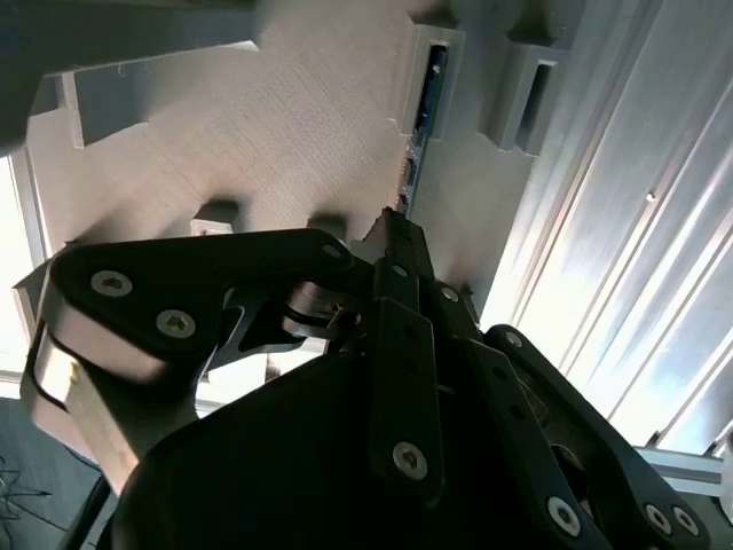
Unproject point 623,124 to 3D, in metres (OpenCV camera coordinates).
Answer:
(0.105, -0.060, 0.183)

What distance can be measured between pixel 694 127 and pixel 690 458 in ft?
0.71

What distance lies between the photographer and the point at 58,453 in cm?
155.0

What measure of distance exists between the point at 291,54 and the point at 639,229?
0.557ft

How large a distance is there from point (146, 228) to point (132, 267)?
0.445 ft

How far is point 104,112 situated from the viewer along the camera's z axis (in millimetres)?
155

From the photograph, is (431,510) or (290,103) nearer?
(431,510)

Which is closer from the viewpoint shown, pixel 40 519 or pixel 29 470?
pixel 29 470

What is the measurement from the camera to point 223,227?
0.19 meters

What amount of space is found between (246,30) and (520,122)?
100mm

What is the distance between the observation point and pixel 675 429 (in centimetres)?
27.2

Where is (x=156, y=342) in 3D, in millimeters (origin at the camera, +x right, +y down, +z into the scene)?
(-33, 11, 71)

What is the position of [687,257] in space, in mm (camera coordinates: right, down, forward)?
(153, -7, 213)

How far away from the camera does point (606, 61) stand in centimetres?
17.2

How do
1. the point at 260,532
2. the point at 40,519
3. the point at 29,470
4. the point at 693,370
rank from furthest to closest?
the point at 40,519 > the point at 29,470 > the point at 693,370 > the point at 260,532

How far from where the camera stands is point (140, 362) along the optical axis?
71 millimetres

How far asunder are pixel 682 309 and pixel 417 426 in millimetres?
218

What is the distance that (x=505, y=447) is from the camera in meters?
0.08

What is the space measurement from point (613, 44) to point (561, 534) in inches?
6.87

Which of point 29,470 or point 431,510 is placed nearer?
point 431,510

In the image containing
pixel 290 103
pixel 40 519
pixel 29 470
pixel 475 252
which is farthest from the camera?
pixel 40 519

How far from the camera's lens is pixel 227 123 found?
0.18 metres

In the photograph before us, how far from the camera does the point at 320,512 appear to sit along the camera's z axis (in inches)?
2.37
